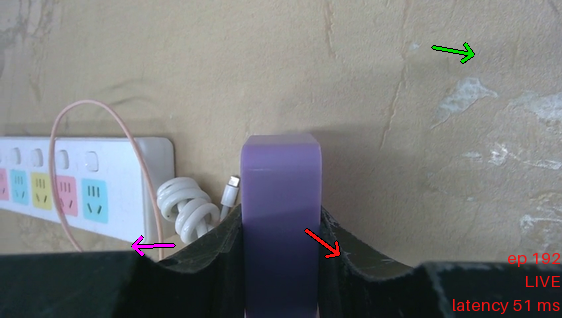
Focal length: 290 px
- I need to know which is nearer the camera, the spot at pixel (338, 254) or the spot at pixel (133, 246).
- the spot at pixel (338, 254)
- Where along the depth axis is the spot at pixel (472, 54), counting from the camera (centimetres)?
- roughly 13.3 cm
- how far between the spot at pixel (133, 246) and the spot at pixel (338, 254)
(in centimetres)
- roughly 23.5 cm
